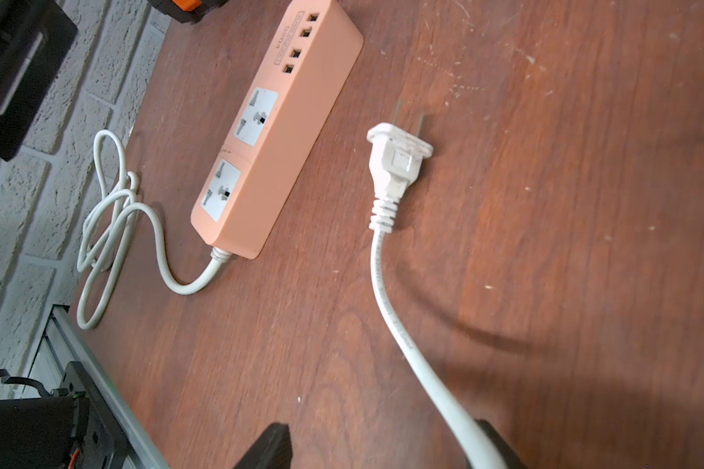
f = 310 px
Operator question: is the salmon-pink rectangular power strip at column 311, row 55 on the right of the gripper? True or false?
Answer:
False.
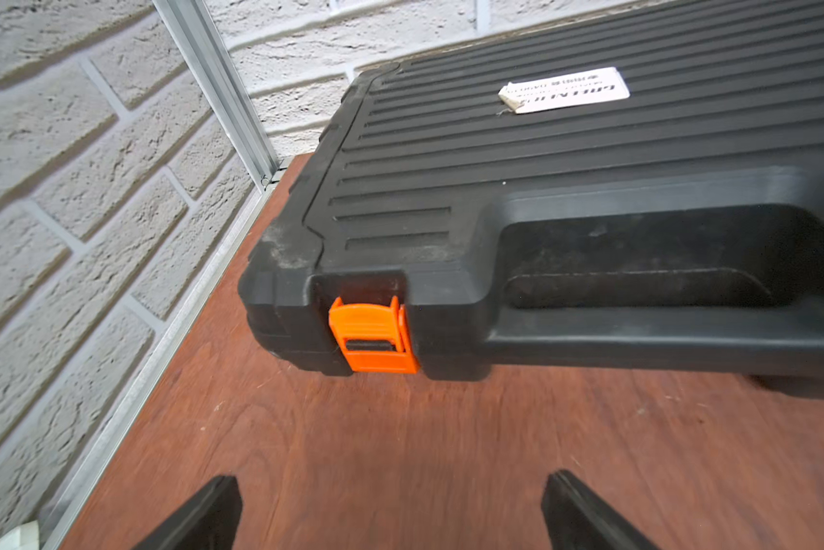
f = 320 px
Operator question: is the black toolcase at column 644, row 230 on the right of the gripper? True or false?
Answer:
True.
